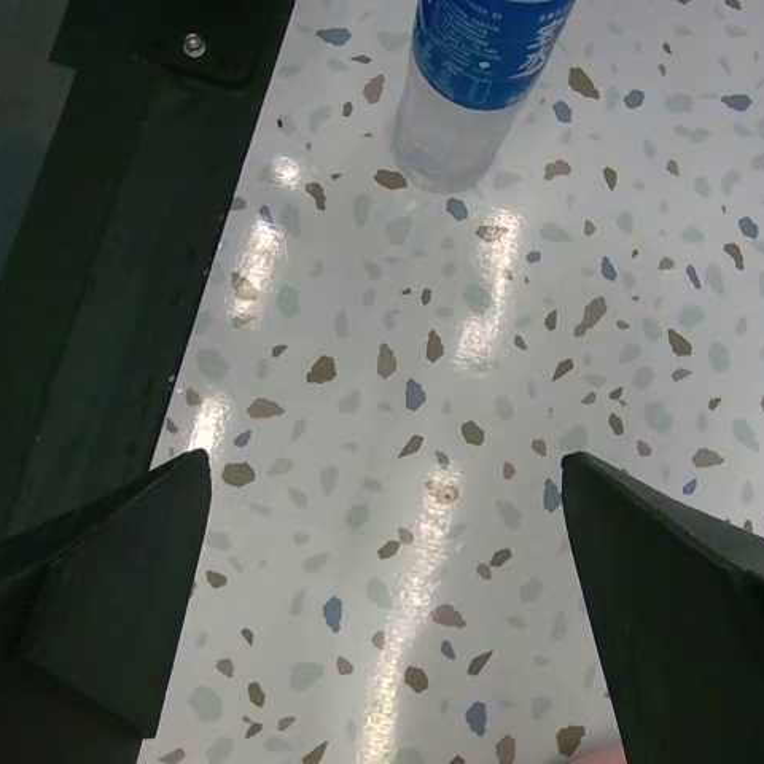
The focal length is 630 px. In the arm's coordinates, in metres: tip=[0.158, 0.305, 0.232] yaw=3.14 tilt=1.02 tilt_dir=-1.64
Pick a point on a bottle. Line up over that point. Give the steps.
Bottle: pixel (481, 51)
Going straight down, the gripper lands at: (346, 475)
Offset right in the picture ≈ 0.049 m
Offset up in the picture ≈ 0.175 m
Picture right, in the arm's axes = (cos(yaw), sin(yaw)) = (cos(3.14), sin(3.14)) = (-1.000, 0.002)
Picture up, in the arm's axes = (-sin(yaw), cos(yaw)) = (-0.002, -1.000)
Move = offset right × picture right + offset up × picture up = 0.049 × (-1.000, 0.002) + 0.175 × (-0.002, -1.000) = (-0.049, -0.175) m
Goal = tip + move = (0.158, 0.305) + (-0.049, -0.175) = (0.109, 0.130) m
Length of the move = √((-0.049)² + (-0.175)²) = 0.182 m
Lined up to begin with (within 0.02 m)? 0.182 ≥ 0.02, so no
